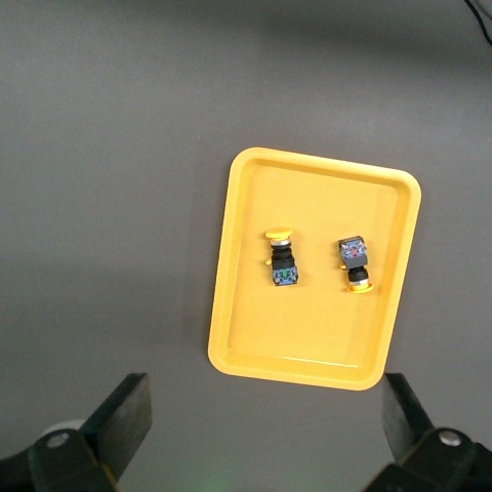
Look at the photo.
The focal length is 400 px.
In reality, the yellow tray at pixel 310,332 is 263 millimeters wide.
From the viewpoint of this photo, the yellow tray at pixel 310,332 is 610 millimeters away.
